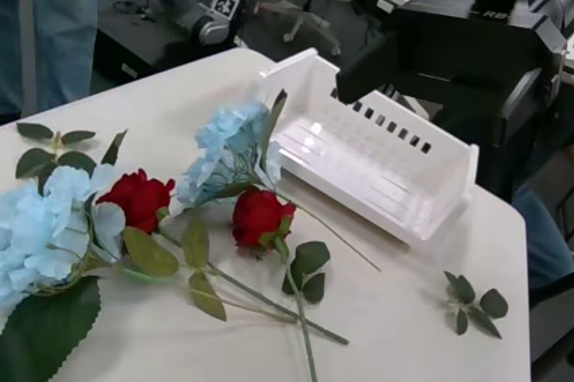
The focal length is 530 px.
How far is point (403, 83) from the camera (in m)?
0.377
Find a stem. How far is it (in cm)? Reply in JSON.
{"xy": [280, 246], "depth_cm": 62.6}
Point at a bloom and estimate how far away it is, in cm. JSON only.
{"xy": [232, 147], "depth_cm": 62.6}
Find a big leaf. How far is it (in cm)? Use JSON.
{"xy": [145, 253], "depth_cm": 53.2}
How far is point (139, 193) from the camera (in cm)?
53.2
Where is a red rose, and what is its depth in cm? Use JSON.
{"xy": [255, 213], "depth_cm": 61.4}
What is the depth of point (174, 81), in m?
0.910
